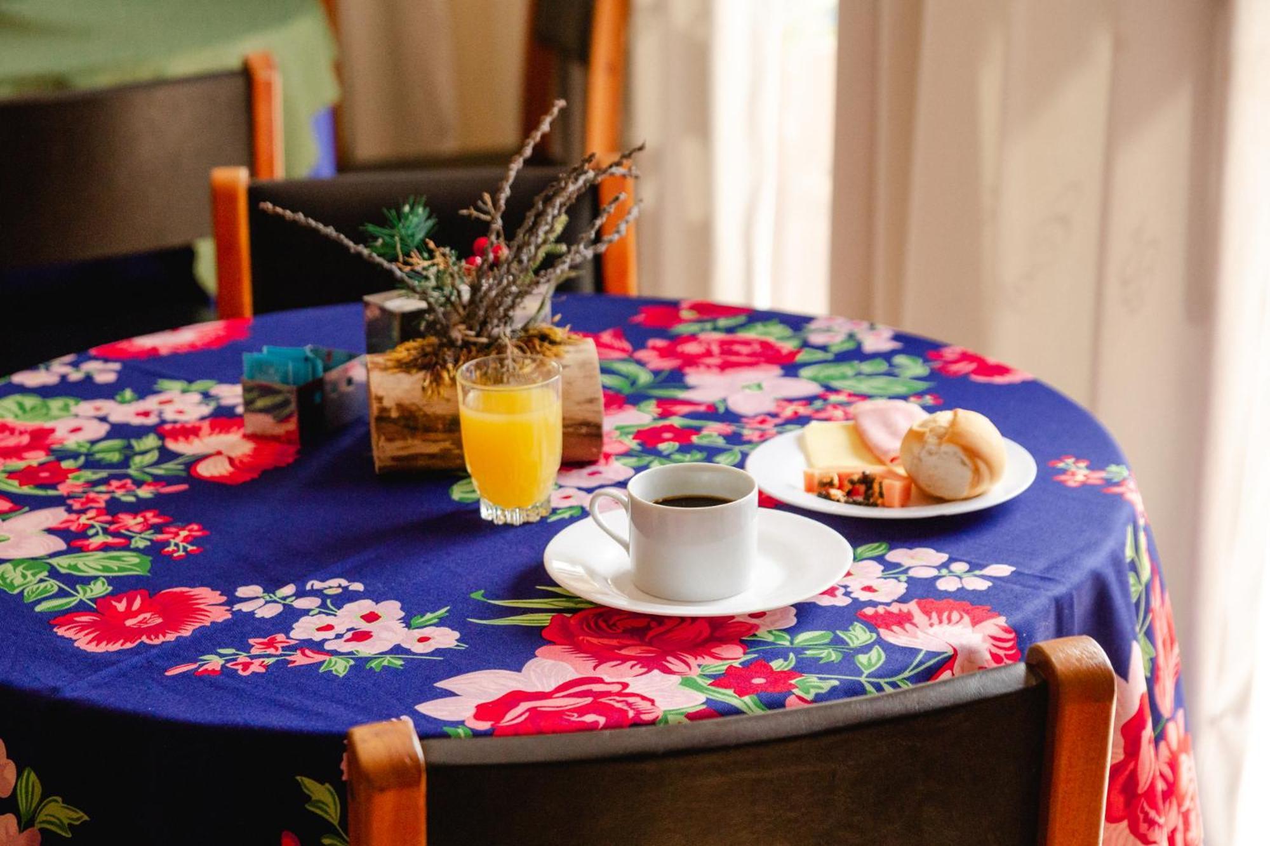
**Length of the straight line joining the wooden log vase near (438, 414) and the glass of orange juice near (510, 433)? Round it.**
9cm.

**Which is farther away in this picture, the white coffee cup near (687, 532) or the wooden log vase near (438, 414)?**
The wooden log vase.

**the depth at the bread roll near (954, 454)? Round it.**
119cm.

**At what distance from the camera does the point at (425, 429) appear? Round it.**
126cm.

**How far is the white plate near (773, 584) located from the bread roll near (954, 454)? Round it.**
15cm.

